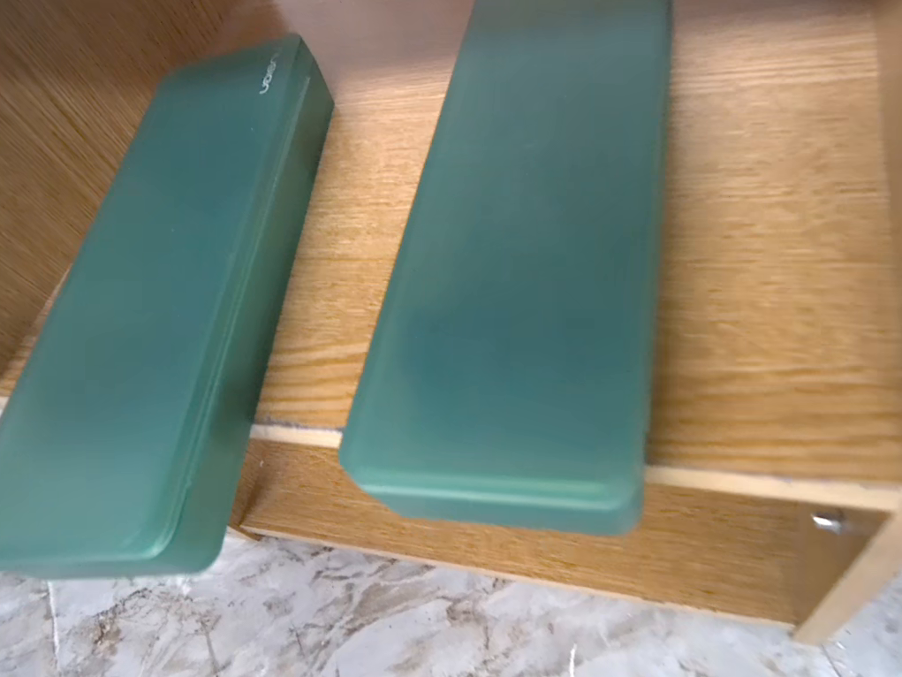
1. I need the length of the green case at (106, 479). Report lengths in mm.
My estimate is 190 mm.
